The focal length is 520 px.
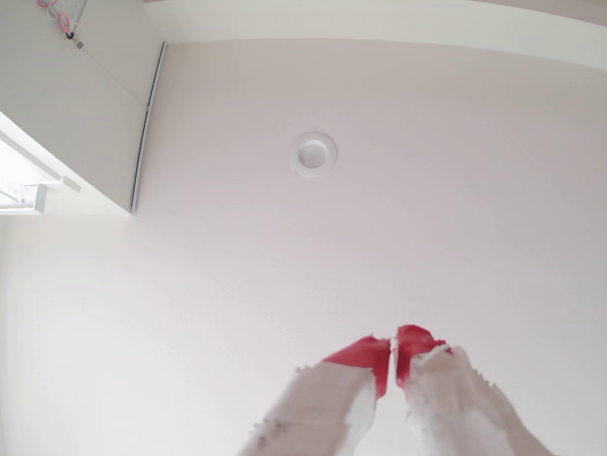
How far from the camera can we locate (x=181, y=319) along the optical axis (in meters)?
0.403

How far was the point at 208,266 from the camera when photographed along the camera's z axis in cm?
41.2

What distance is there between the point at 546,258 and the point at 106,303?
0.375 m

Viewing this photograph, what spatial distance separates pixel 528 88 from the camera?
0.438 m

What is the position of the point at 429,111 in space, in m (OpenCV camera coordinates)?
(0.109, -0.102, 0.435)

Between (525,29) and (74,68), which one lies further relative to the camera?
(525,29)

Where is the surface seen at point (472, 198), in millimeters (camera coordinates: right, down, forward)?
(139, -25, 415)

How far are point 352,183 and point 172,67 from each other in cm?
20.7

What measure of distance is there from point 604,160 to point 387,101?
21.6 cm

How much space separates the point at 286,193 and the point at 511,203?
0.189 metres

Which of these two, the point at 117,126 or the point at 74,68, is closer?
the point at 74,68

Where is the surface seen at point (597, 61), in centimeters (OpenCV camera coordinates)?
(30.0, -17.8, 43.7)

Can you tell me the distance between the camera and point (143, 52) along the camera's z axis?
0.420 meters

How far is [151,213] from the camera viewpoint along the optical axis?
424 millimetres

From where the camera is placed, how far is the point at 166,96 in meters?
0.451

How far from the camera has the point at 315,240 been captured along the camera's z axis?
41.3 centimetres

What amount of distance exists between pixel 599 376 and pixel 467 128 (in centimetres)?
25.2

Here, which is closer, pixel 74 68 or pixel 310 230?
pixel 74 68

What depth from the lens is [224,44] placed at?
0.461 meters

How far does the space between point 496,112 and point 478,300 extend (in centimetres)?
17.1

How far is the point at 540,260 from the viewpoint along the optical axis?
0.400 metres
